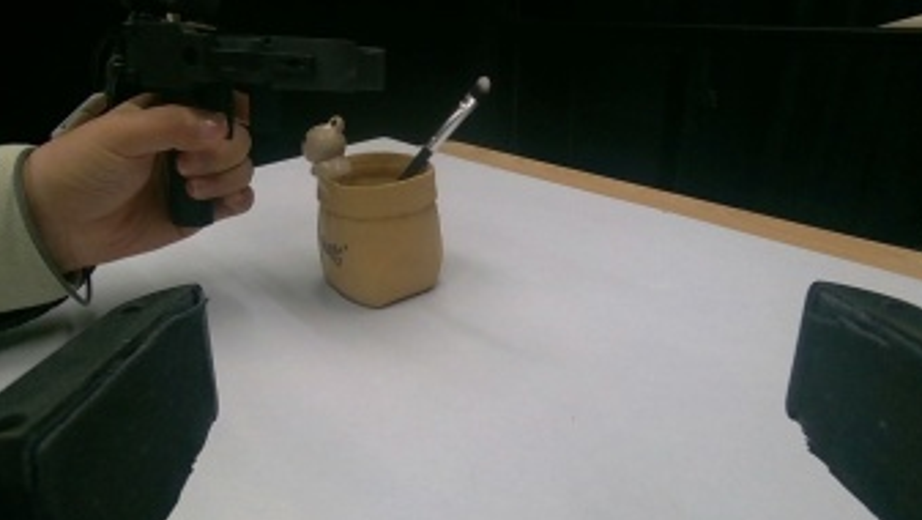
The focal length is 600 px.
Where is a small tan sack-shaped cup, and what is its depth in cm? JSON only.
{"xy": [378, 228], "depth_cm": 33.9}
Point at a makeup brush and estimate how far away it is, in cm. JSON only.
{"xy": [411, 168], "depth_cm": 36.5}
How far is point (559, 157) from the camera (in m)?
1.586
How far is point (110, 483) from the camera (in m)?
0.064
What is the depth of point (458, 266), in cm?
40.9
